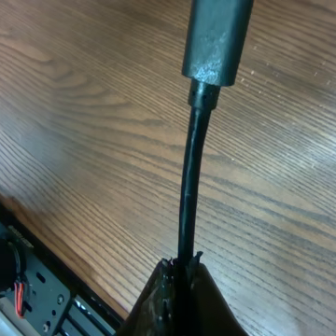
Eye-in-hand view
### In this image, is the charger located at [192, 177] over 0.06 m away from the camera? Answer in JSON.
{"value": true}

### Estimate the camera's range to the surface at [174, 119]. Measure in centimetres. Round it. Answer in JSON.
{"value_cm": 31}

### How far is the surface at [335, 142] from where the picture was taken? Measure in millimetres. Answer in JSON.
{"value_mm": 236}

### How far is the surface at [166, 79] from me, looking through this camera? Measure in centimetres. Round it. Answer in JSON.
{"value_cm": 31}

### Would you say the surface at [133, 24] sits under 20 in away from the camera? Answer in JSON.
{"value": true}

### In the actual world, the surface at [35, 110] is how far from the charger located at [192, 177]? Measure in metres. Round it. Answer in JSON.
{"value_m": 0.37}

